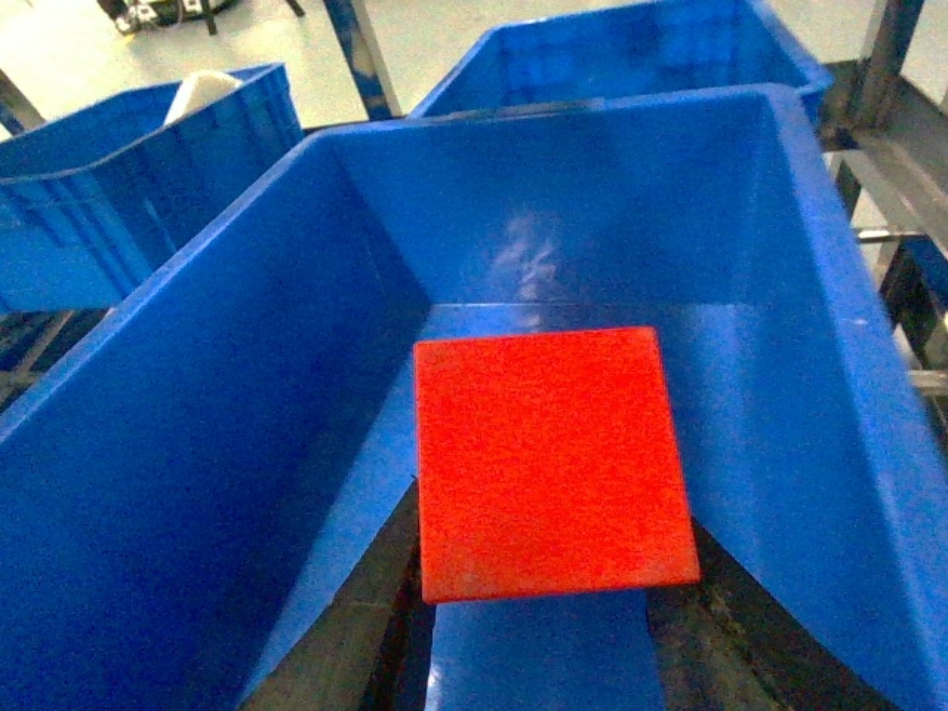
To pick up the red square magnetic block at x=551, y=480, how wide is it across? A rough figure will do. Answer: 0.03 m
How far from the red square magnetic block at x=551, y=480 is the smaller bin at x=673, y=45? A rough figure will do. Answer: 0.83 m
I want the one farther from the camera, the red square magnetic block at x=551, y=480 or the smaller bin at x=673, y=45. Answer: the smaller bin
